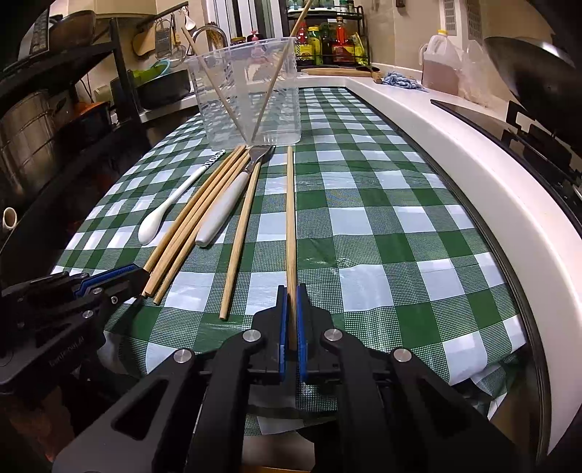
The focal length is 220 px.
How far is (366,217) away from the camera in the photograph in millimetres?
173

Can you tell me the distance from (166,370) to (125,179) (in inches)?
14.82

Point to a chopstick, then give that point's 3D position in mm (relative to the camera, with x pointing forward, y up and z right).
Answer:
[290,218], at (178, 16, -1)

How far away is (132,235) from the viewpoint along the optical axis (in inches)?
7.44

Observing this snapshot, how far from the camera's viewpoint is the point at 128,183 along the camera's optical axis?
0.28 metres

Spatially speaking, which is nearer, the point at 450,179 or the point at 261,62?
the point at 450,179

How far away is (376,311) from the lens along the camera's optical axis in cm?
11.7

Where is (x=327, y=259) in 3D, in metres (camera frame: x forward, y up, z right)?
(0.148, -0.014, 0.024)

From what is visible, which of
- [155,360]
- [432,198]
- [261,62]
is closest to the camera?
[155,360]

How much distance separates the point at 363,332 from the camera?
110 millimetres

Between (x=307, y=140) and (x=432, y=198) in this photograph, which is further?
(x=307, y=140)

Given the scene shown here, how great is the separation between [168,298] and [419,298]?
165 mm

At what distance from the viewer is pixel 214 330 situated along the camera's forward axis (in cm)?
11.7

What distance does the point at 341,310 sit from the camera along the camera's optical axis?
0.12 m

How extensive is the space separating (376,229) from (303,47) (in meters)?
1.11

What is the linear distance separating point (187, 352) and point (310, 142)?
29.2 centimetres

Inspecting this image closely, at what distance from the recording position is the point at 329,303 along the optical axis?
4.94 inches

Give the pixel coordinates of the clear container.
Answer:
(251, 94)

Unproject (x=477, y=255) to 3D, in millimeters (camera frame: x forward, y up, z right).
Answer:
(132, -14, 148)
